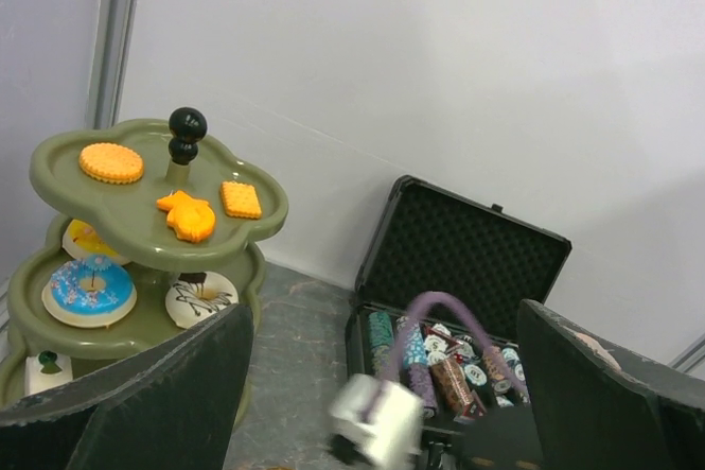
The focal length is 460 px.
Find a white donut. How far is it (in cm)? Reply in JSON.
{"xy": [197, 296], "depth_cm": 44.7}
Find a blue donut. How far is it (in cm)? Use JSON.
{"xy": [89, 290], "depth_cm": 39.7}
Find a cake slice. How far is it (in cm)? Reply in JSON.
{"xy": [43, 369], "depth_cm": 42.7}
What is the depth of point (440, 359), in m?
0.691
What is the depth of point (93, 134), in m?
0.400
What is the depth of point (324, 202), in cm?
76.5
